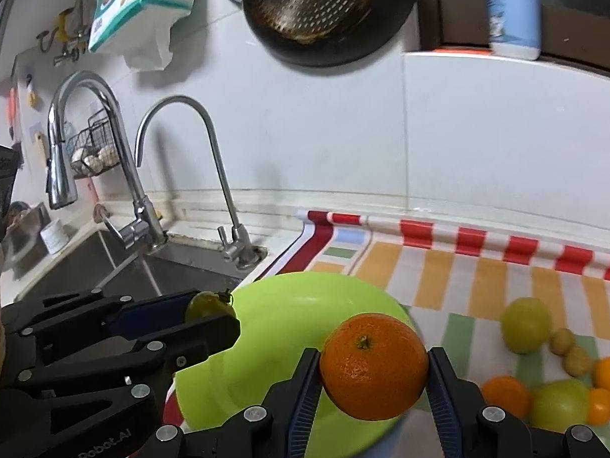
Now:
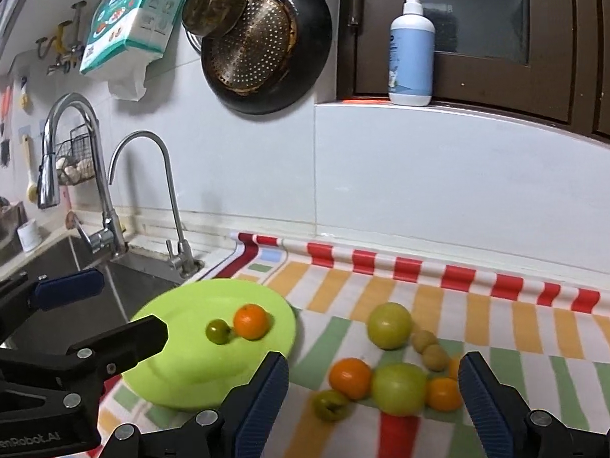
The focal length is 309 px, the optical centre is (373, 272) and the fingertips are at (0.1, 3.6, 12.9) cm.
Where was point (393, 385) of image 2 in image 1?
[562, 406]
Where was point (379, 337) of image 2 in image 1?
[521, 341]
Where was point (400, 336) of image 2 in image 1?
[541, 337]
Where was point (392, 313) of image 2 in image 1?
[533, 310]
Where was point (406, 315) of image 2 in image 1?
[545, 311]
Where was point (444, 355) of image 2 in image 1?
[587, 357]
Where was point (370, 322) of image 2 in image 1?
[507, 322]
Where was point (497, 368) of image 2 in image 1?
out of view
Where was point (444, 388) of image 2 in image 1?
[599, 400]
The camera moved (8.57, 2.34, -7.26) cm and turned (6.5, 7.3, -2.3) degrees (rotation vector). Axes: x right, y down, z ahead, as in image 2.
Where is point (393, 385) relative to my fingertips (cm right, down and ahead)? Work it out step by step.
In image 1: (562, 406)
Lens distortion: too large to triangulate
Estimated depth ≈ 24.2 cm
Right of the camera ≈ 1.7 cm
Down from the camera ≈ 9.2 cm
From the fingertips = (right, down, depth) - fingertips = (1.7, 9.2, 24.2) - (0.1, 3.6, 12.9) = (1.6, 5.6, 11.3) cm
If I closed now, would that point be between the fingertips? no
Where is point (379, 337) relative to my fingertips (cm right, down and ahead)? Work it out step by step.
In image 1: (521, 341)
Lens distortion: too large to triangulate
Estimated depth ≈ 31.7 cm
Right of the camera = (x - centre x) · depth / focal length = (379 - 373) · 31.7 / 309 = 0.6 cm
Down from the camera = (y - centre y) · depth / focal length = (337 - 272) · 31.7 / 309 = 6.7 cm
From the fingertips = (right, down, depth) - fingertips = (0.6, 6.7, 31.7) - (0.1, 3.6, 12.9) = (0.5, 3.1, 18.8) cm
If I closed now, would that point be between the fingertips? no
